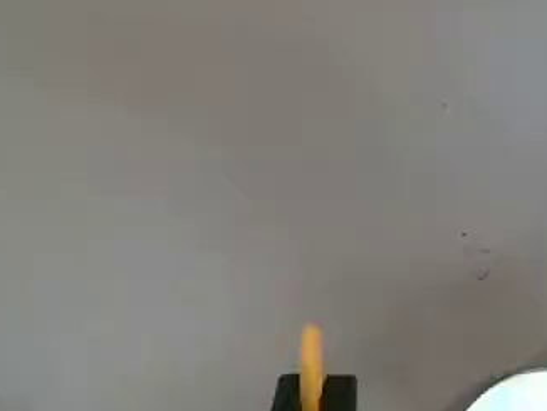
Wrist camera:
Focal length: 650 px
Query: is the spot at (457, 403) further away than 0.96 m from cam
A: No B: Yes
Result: A
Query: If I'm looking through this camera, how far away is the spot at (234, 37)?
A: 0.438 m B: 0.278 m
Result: A
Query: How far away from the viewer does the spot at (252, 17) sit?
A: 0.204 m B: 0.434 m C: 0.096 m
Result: B
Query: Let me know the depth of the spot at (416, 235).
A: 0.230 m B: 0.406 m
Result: B
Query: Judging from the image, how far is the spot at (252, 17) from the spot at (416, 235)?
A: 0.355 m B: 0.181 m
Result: B
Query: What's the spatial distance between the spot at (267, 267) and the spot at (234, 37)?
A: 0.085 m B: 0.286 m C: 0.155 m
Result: C
